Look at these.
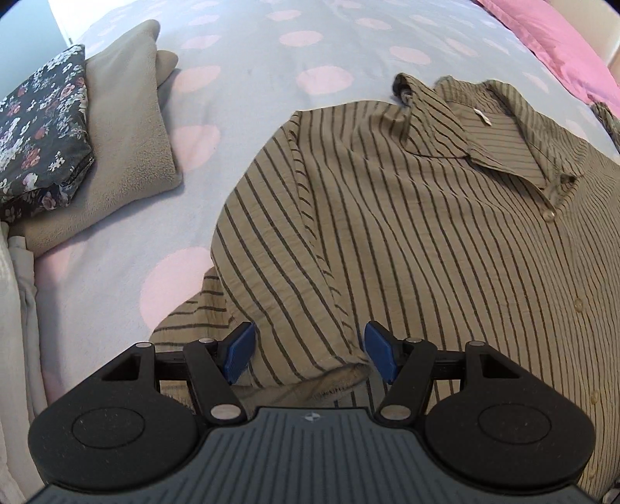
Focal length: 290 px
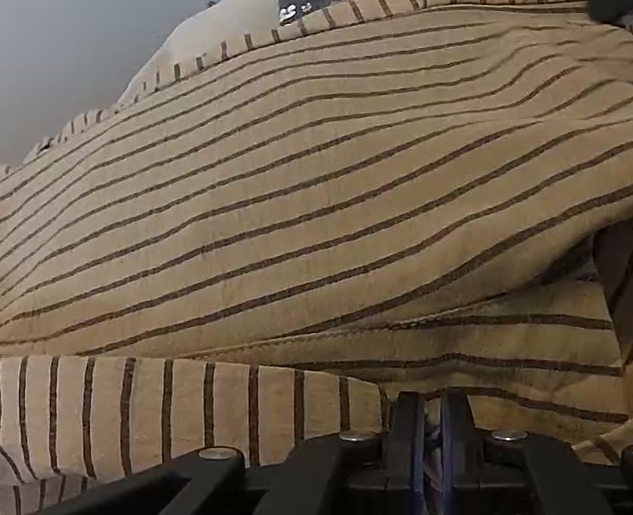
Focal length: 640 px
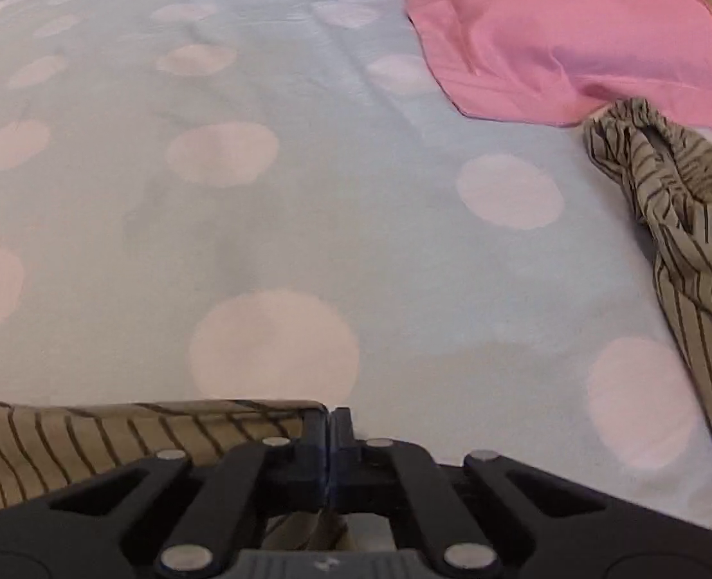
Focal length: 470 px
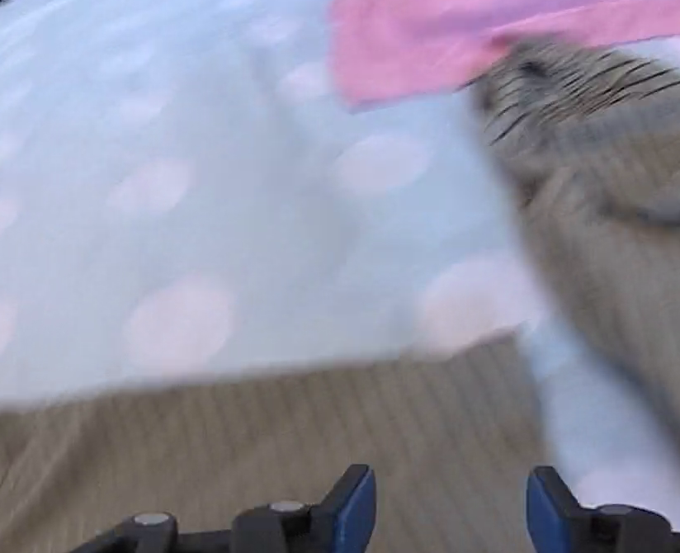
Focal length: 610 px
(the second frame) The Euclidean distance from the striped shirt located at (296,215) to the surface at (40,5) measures 1.457 m.
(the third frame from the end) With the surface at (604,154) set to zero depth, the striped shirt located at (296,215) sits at 0.034 m.
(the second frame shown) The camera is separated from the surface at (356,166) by 0.169 m.
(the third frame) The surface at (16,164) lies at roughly 0.279 m from the camera.
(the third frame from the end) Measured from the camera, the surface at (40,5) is 1.334 m away.
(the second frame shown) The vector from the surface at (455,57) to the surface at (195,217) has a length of 0.094 m.
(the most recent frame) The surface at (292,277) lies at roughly 0.374 m from the camera.
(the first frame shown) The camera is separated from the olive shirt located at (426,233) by 0.212 m.
